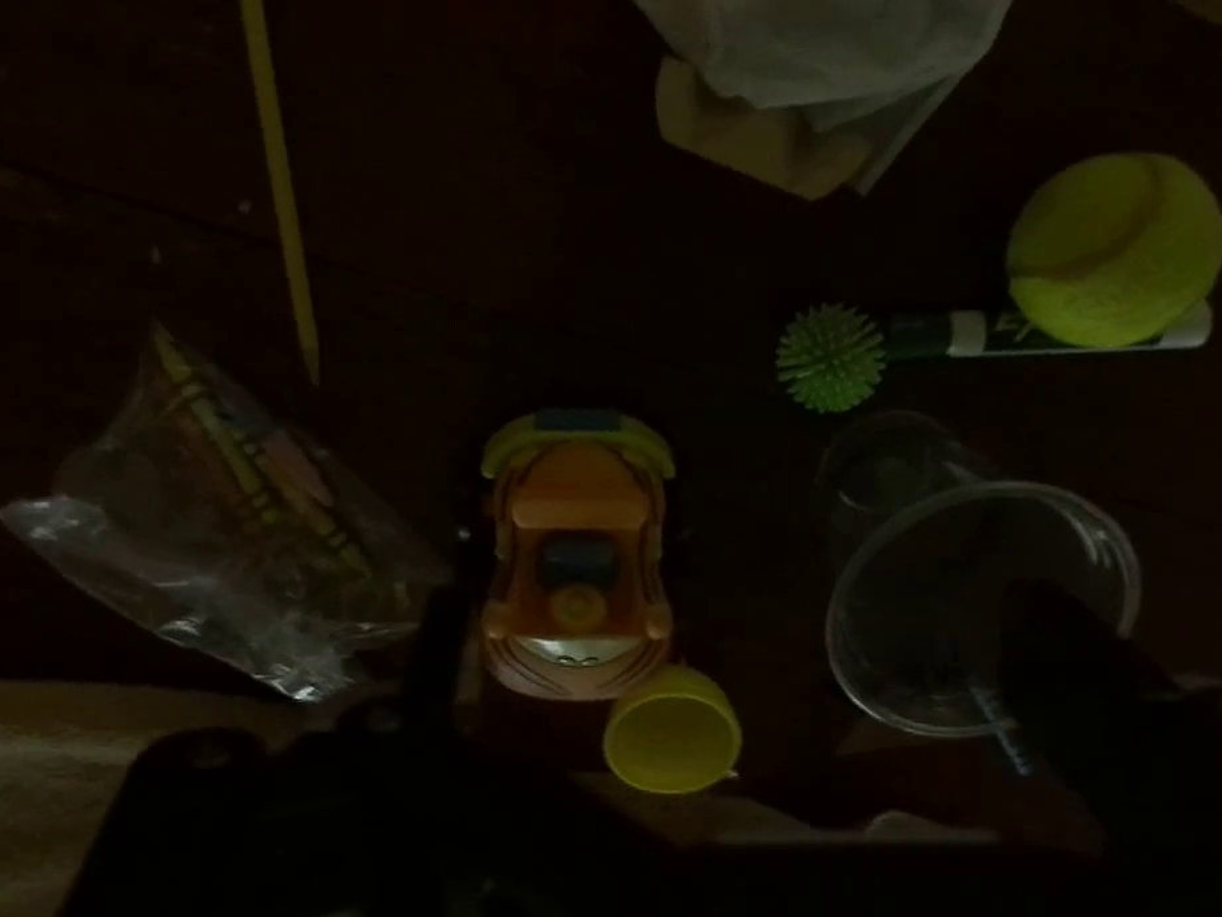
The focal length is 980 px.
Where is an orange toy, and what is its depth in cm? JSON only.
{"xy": [576, 534], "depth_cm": 35.3}
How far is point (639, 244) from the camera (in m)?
0.360
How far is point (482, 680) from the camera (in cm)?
45.1
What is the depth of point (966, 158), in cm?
34.4
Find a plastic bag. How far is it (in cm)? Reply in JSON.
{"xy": [220, 521], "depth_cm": 39.4}
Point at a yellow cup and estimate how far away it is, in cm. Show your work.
Position in the image: (675, 734)
Edges: (617, 776), (726, 699)
Span in the image = sqrt((726 - 617)^2 + (776 - 699)^2) = 133 px
True span: about 6.0 cm
Depth = focal length * true span / span in the image = 980 * 6.0 / 133 = 44.2 cm
